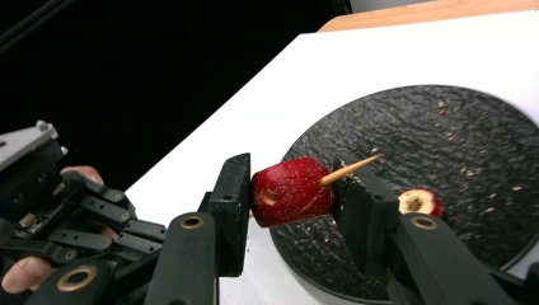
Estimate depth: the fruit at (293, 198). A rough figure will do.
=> The fruit at (293, 198) sits about 3 inches away.
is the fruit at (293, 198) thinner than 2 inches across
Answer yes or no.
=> yes
